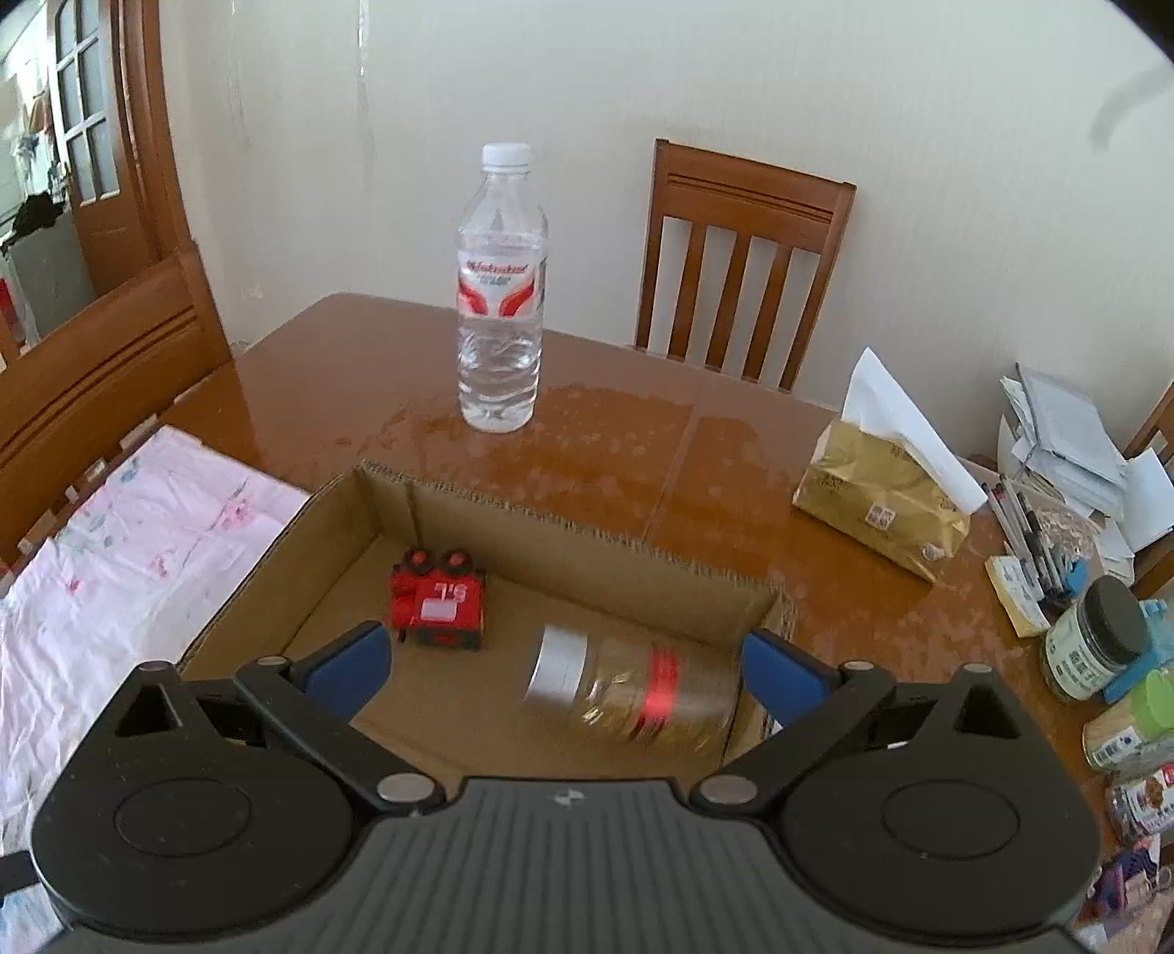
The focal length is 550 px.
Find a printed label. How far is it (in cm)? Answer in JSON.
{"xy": [495, 286], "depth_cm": 34.0}
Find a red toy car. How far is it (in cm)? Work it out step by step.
Position in the image: (438, 597)
Opposite edges: (435, 645), (438, 559)
Size in pixels = √((438 − 435)² + (645 − 559)²) = 86 px
Physical size ≈ 4.6 cm
Depth = focal length × physical size / size in pixels = 550 × 4.6 / 86 = 29.4 cm
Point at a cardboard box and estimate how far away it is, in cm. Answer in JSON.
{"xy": [450, 710], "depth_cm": 26.1}
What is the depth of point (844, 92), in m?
0.68
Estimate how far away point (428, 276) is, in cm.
130.7
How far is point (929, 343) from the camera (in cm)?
94.0
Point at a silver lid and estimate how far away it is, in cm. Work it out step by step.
Position in the image: (560, 664)
Opposite edges: (535, 661), (582, 674)
Size in pixels = √((582 − 535)² + (674 − 661)²) = 49 px
Physical size ≈ 2.2 cm
Depth = focal length × physical size / size in pixels = 550 × 2.2 / 49 = 24.7 cm
